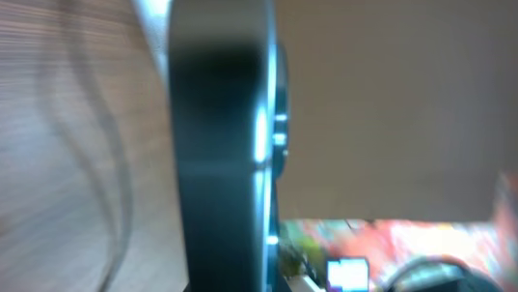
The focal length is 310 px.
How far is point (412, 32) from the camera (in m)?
0.750
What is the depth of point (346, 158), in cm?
88.1
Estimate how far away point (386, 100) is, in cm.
81.1
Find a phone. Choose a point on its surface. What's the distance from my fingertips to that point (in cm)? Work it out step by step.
Where the fingertips would meet: pixel (238, 268), depth ≈ 9.5 cm
Phone: pixel (347, 268), depth ≈ 251.3 cm
Ahead = object depth − fingertip depth = 251.3 − 9.5 = 241.8 cm
Right of the fingertips ≈ 85.8 cm
Down from the fingertips ≈ 85.6 cm
Straight-line distance = √(ahead² + right² + down²) = √(241.8² + 85.8² + 85.6²) = 270.5 cm
